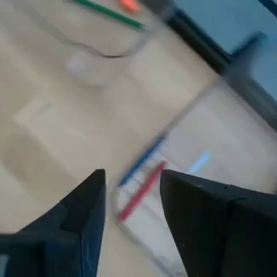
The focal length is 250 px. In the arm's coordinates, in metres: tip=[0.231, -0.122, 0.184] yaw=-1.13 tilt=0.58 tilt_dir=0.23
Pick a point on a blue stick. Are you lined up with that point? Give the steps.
Blue stick: pixel (142, 160)
Going straight down, the gripper lands at: (94, 187)
Error right in the picture ~ 0.059 m
Error up in the picture ~ 0.033 m
Picture right, in the arm's axes = (cos(yaw), sin(yaw)) = (cos(-1.13), sin(-1.13)) = (0.427, -0.904)
Picture up, in the arm's axes = (-sin(yaw), cos(yaw)) = (0.904, 0.427)
Move = error right * picture right + error up * picture up = 0.059 * (0.427, -0.904) + 0.033 * (0.904, 0.427) = (0.055, -0.039) m
Target = tip + move = (0.231, -0.122) + (0.055, -0.039) = (0.286, -0.161) m
Length of the move = sqrt(0.055**2 + (-0.039)**2) = 0.067 m
Lined up (within 0.02 m)? 0.067 >= 0.02, so no
